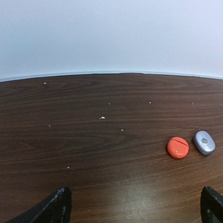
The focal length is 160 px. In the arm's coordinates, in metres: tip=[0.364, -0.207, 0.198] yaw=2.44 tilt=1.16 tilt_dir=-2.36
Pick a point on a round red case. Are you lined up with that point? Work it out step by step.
Round red case: pixel (178, 146)
Spot straight below the gripper: (114, 217)
Gap right in the image ≈ 0.126 m
Gap up in the image ≈ 0.146 m
Image right, in the arm's axes = (cos(yaw), sin(yaw)) = (cos(2.44), sin(2.44)) = (-0.764, 0.645)
Image up, in the arm's axes = (-sin(yaw), cos(yaw)) = (-0.645, -0.764)
Move = gap right × image right + gap up × image up = 0.126 × (-0.764, 0.645) + 0.146 × (-0.645, -0.764) = (-0.190, -0.030) m
Target = tip + move = (0.364, -0.207) + (-0.190, -0.030) = (0.174, -0.237) m
Distance to move = √((-0.190)² + (-0.030)²) = 0.192 m
Lined up (within 0.02 m)? 0.192 ≥ 0.02, so no
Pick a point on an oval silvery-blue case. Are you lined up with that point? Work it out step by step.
Oval silvery-blue case: pixel (204, 142)
Spot straight below the gripper: (114, 217)
Gap right in the image ≈ 0.196 m
Gap up in the image ≈ 0.158 m
Image right, in the arm's axes = (cos(yaw), sin(yaw)) = (cos(2.44), sin(2.44)) = (-0.764, 0.645)
Image up, in the arm's axes = (-sin(yaw), cos(yaw)) = (-0.645, -0.764)
Move = gap right × image right + gap up × image up = 0.196 × (-0.764, 0.645) + 0.158 × (-0.645, -0.764) = (-0.252, 0.006) m
Target = tip + move = (0.364, -0.207) + (-0.252, 0.006) = (0.112, -0.201) m
Distance to move = √((-0.252)² + 0.006²) = 0.252 m
Lined up (within 0.02 m)? 0.252 ≥ 0.02, so no
